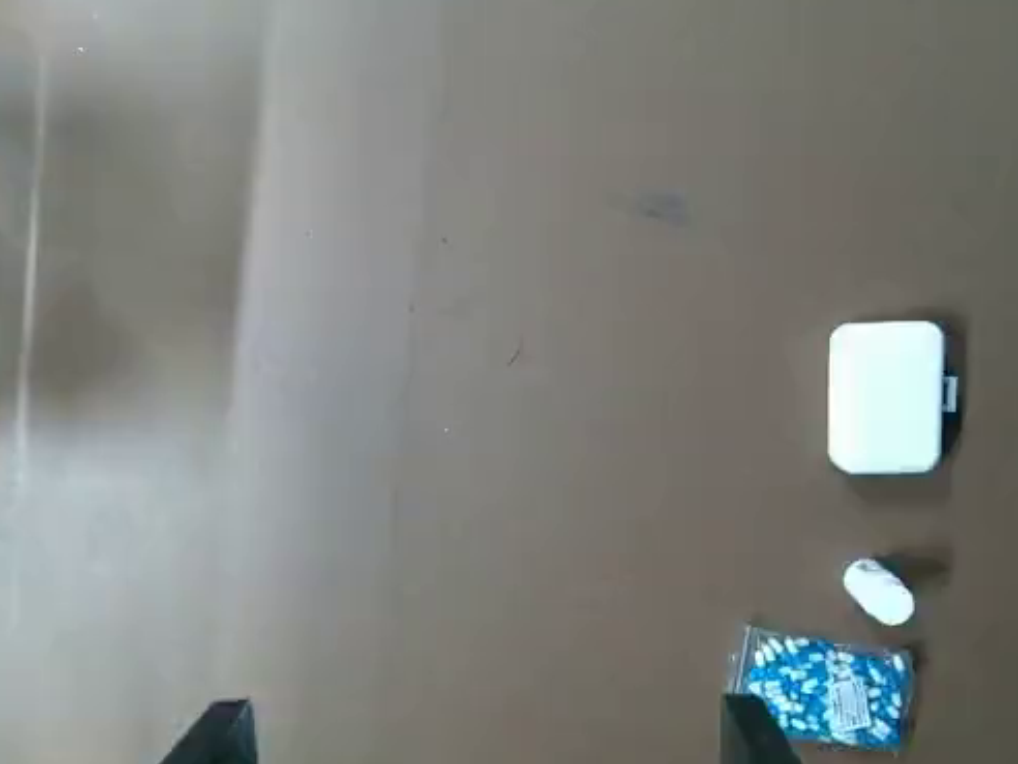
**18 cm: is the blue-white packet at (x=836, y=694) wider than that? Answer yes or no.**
No.

